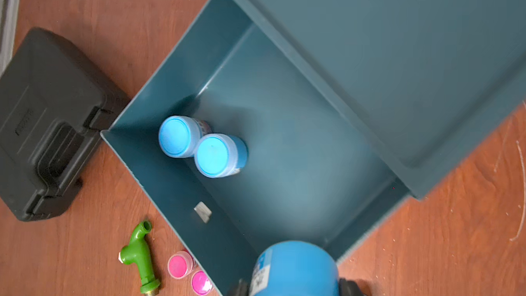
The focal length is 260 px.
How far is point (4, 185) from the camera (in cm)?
39.9
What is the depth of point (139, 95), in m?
0.217
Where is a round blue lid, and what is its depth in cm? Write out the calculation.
Pixel: (173, 130)
Edges: (158, 136), (190, 136)
Span in the image = 190 - 158 = 32 px
Actual span ~ 2.9 cm
Distance from the camera = focal length * actual span / span in the image = 260 * 2.9 / 32 = 23.6 cm
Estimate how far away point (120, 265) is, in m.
0.425
